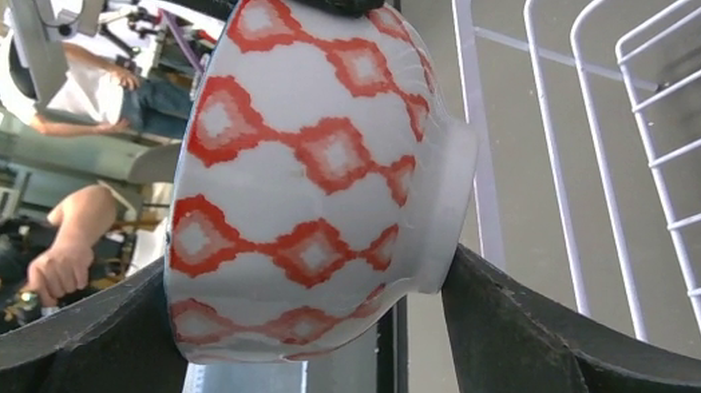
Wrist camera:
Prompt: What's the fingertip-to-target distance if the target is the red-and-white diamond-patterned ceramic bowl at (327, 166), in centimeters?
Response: 5.0

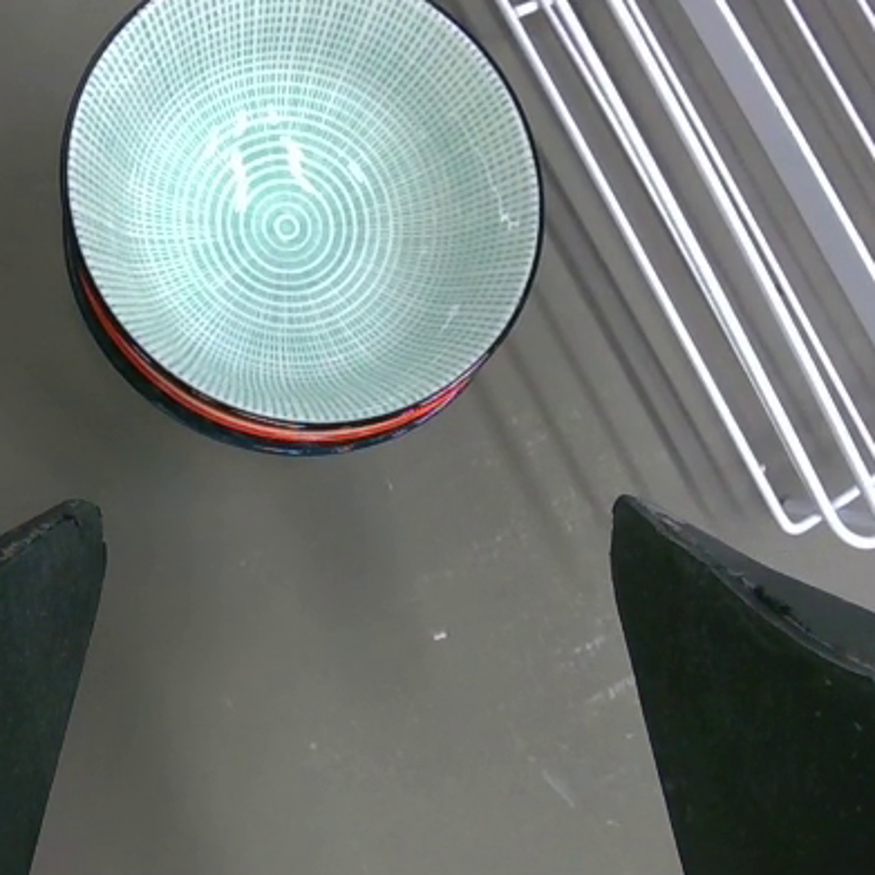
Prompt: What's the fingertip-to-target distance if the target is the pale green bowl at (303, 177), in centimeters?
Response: 11.5

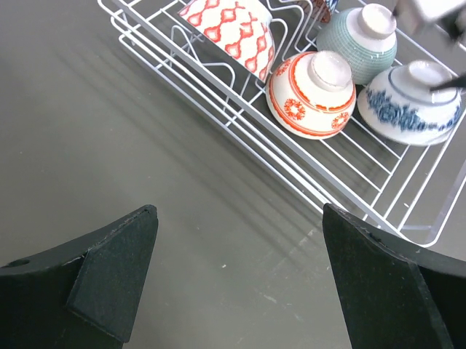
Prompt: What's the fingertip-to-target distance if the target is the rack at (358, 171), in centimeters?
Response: 27.2

